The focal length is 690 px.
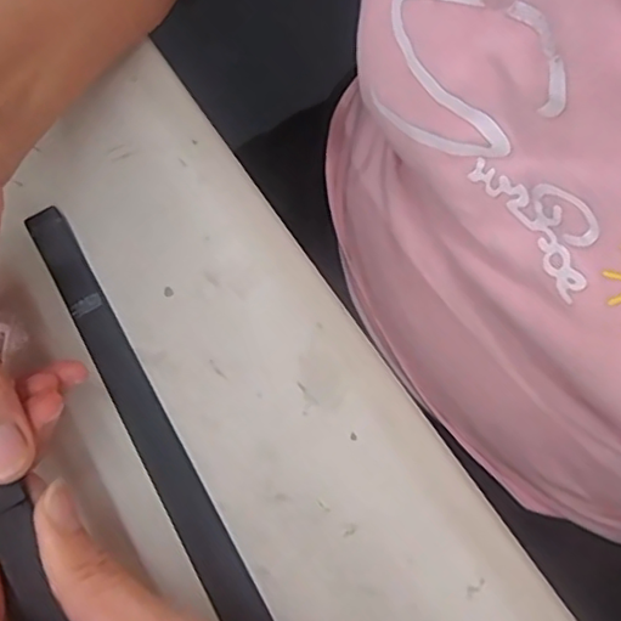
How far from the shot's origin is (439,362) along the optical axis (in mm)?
387

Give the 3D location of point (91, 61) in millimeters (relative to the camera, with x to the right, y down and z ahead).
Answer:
(-99, -112, 288)

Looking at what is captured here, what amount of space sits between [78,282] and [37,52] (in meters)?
0.097

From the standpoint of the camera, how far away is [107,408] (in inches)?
10.68

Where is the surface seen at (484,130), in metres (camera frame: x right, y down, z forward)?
(0.063, -0.066, 0.250)

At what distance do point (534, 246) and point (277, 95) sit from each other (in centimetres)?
29.6

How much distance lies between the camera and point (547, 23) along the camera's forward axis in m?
0.210

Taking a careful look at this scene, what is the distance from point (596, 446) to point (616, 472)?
0.064 feet

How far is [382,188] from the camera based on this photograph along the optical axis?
39.7 cm

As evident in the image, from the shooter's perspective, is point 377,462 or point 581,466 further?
point 581,466

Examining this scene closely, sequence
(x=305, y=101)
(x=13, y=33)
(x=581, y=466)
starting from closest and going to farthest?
(x=13, y=33) → (x=581, y=466) → (x=305, y=101)

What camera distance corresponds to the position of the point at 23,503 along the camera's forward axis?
0.216 meters

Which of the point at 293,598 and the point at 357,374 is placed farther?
the point at 357,374

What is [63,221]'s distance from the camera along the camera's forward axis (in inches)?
11.23

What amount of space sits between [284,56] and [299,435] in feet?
1.052

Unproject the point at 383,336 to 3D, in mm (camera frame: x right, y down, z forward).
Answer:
(40, 12, 402)

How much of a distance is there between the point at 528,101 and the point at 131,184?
17.2 centimetres

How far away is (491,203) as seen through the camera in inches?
10.70

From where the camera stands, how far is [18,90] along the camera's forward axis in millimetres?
255

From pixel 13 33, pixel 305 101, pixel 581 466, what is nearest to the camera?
pixel 13 33

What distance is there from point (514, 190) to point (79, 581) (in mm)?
195

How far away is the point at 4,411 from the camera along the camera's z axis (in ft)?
0.697

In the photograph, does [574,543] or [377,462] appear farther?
[574,543]
